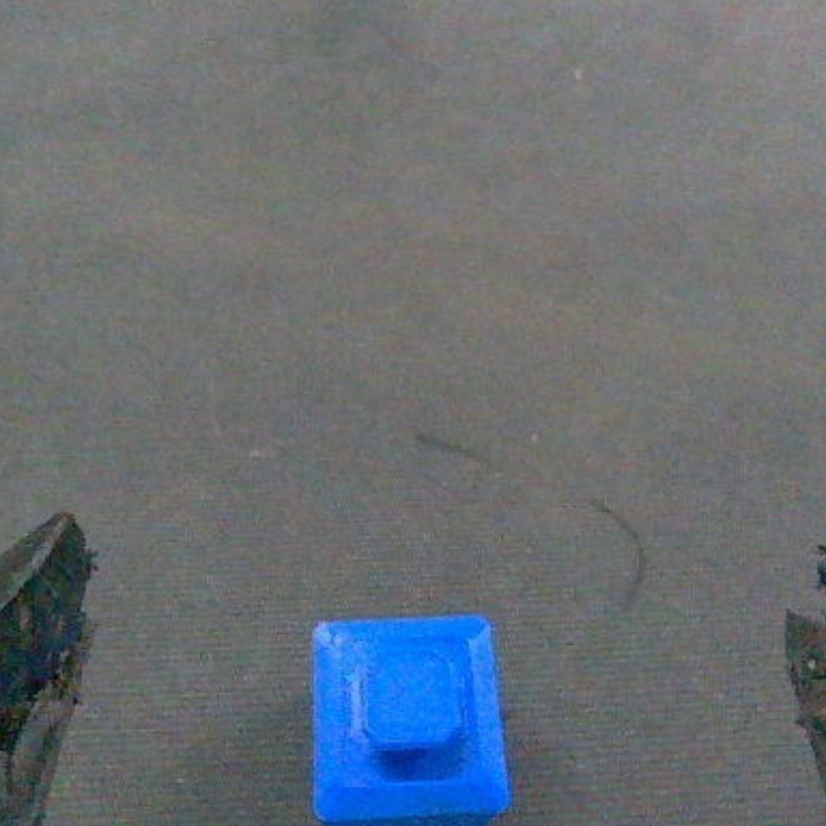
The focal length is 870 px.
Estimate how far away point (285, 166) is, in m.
0.428
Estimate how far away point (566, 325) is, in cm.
37.0
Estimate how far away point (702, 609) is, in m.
0.296
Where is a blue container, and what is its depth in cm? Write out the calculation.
Pixel: (409, 766)
Edges: (315, 733), (500, 724)
Apparent span = √((500 - 315)² + (733 - 724)²) = 185 px
Actual span ≈ 4.3 cm
Distance = focal length × actual span / apparent span = 870 × 4.3 / 185 = 20.2 cm
